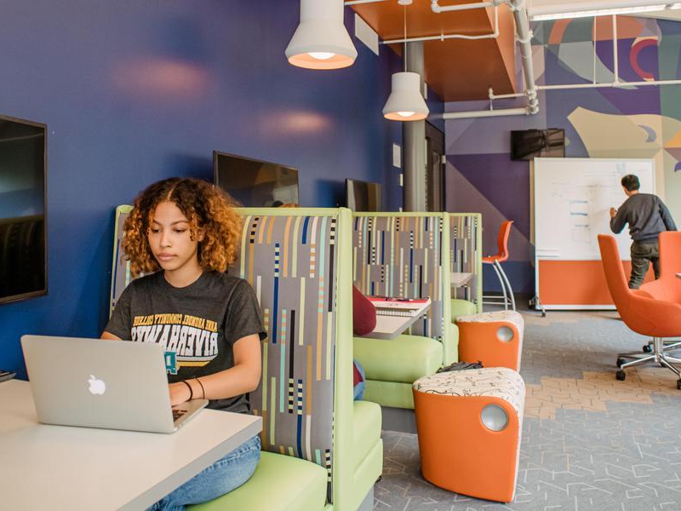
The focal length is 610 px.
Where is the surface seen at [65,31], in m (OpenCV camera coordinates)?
(-1.01, -0.82, 2.23)

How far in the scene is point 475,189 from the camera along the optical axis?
922cm

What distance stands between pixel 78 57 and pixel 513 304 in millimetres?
6442

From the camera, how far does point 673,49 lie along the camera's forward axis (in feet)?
28.1

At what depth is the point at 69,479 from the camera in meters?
1.01

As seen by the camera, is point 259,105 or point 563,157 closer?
point 259,105

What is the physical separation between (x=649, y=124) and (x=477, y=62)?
3331 millimetres

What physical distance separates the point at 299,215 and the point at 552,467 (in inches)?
73.1

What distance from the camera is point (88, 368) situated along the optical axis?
121 cm

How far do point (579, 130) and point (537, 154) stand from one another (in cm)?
68

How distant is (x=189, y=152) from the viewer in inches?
120

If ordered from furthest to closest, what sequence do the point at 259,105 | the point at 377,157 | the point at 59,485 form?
the point at 377,157 → the point at 259,105 → the point at 59,485

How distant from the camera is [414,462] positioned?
2.94 m

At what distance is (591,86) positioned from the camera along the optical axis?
849 cm

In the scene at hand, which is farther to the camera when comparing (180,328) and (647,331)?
(647,331)

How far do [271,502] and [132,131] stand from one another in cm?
178

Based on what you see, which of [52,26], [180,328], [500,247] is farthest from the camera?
[500,247]

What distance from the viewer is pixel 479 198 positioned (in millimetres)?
9210

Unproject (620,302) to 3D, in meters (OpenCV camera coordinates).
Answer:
(2.06, 0.35, 4.51)

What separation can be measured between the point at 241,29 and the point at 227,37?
0.19m

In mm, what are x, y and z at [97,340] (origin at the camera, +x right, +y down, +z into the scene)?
(-454, 158, 1138)

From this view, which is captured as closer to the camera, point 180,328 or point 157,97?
point 180,328

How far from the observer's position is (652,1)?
195 inches
